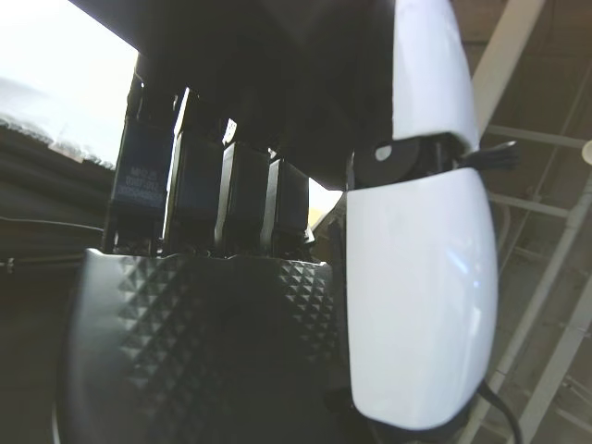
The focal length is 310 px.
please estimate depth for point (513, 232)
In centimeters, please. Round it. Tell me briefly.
The camera is separated from point (513, 232) by 210 centimeters.
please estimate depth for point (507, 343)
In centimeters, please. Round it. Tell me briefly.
The camera is separated from point (507, 343) by 211 centimeters.
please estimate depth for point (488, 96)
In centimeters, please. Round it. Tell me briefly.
The camera is separated from point (488, 96) by 188 centimeters.
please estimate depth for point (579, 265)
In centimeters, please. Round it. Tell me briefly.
The camera is separated from point (579, 265) by 192 centimeters.
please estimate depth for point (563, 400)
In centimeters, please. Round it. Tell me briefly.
The camera is separated from point (563, 400) by 194 centimeters.
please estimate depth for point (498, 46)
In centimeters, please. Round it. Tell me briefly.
The camera is separated from point (498, 46) by 187 centimeters.
